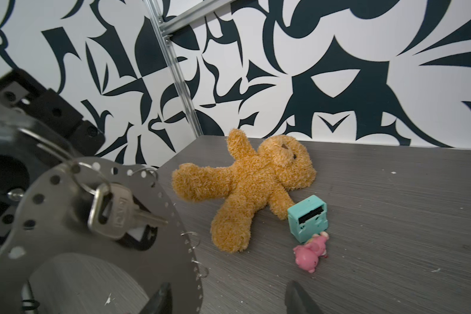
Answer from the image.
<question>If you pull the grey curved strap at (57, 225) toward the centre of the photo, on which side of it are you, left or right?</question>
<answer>Right</answer>
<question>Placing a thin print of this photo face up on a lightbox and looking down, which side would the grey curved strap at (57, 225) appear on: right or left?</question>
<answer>Left</answer>
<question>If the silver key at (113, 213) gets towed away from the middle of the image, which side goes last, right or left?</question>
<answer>Right</answer>
